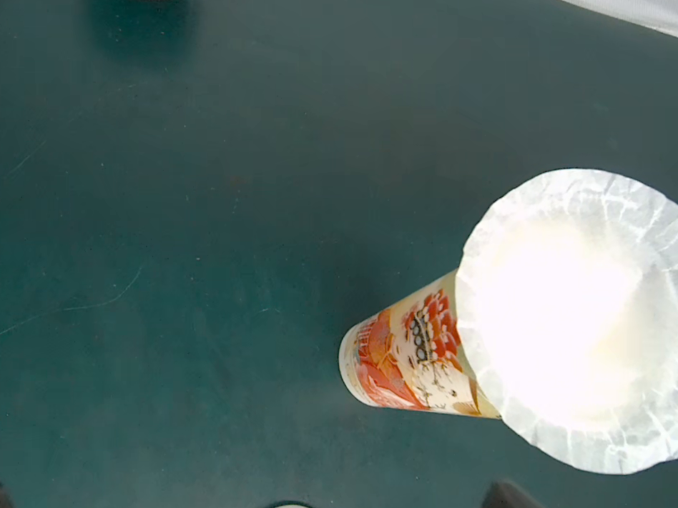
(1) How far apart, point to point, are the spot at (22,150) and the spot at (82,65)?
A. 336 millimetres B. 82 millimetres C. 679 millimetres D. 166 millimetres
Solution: B
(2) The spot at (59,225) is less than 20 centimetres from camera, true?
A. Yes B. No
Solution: B
